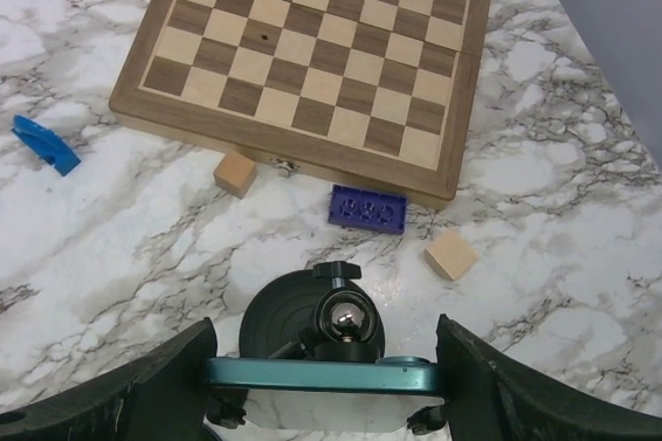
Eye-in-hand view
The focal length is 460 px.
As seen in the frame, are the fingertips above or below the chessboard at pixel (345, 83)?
Below

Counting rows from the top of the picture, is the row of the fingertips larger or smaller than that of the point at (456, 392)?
Smaller

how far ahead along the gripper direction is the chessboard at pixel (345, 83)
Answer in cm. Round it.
Approximately 29 cm

